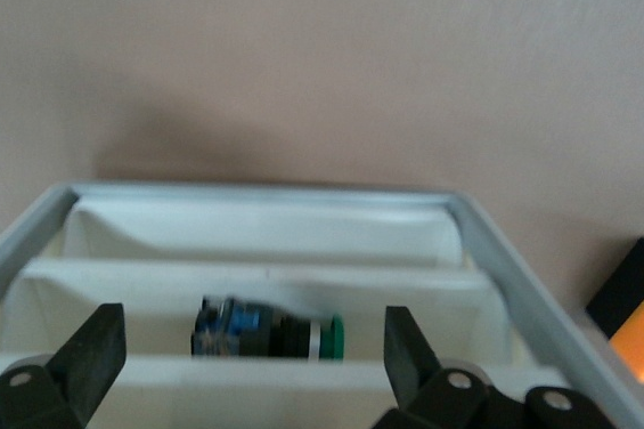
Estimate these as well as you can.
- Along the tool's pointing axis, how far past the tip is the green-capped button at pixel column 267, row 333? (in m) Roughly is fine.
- 0.05 m or so.
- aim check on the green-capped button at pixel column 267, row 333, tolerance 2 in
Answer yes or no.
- yes
